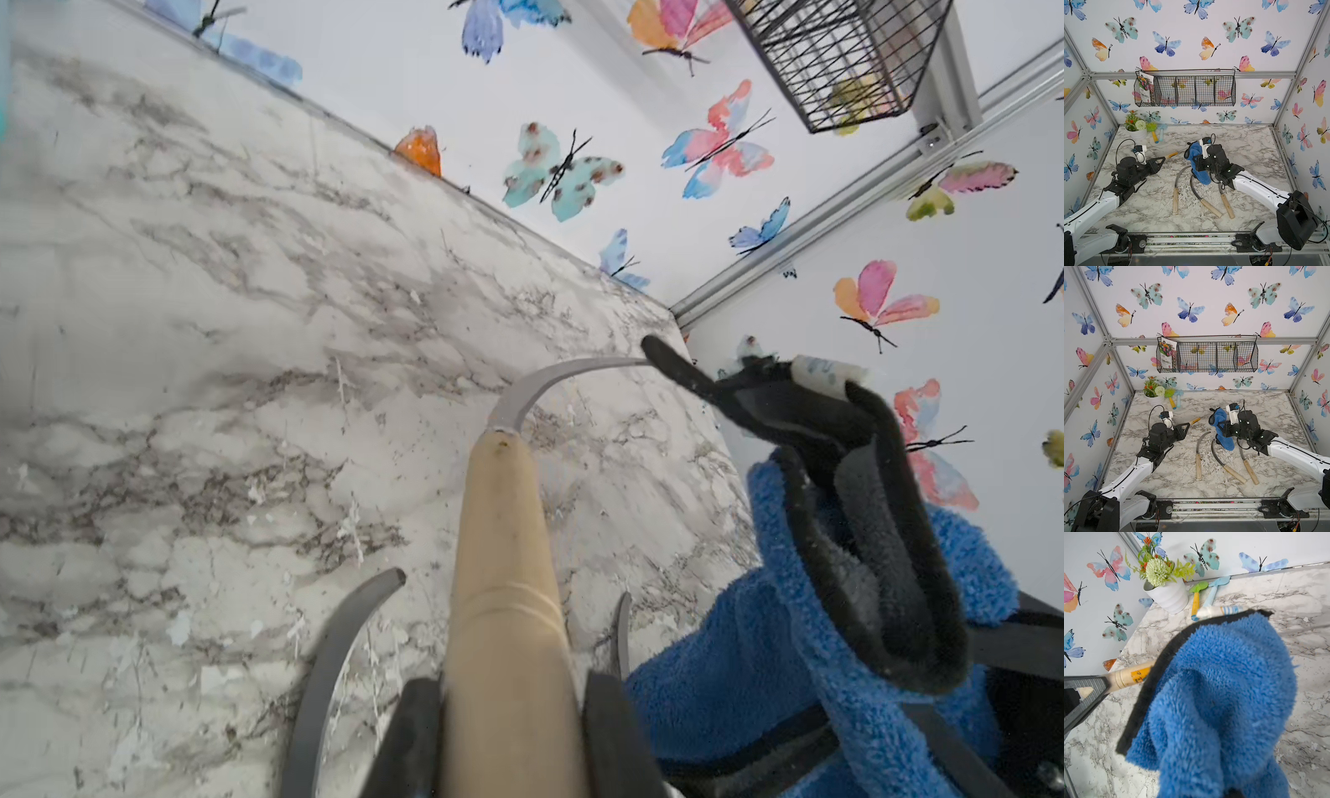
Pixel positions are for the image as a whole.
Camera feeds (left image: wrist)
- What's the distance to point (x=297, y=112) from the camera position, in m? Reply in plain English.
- The distance from the camera to point (x=297, y=112) is 0.428 m.
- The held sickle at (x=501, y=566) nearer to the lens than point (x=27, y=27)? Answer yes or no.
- yes
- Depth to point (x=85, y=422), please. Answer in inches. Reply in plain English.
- The distance from the camera to point (x=85, y=422) is 9.1 in.
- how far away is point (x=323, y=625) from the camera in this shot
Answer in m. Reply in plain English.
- Point (x=323, y=625) is at a depth of 0.272 m.
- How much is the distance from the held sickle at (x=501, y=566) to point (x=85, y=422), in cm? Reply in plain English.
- Going straight from the held sickle at (x=501, y=566) to point (x=85, y=422) covers 22.5 cm.
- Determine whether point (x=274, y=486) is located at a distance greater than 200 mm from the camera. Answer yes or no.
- yes
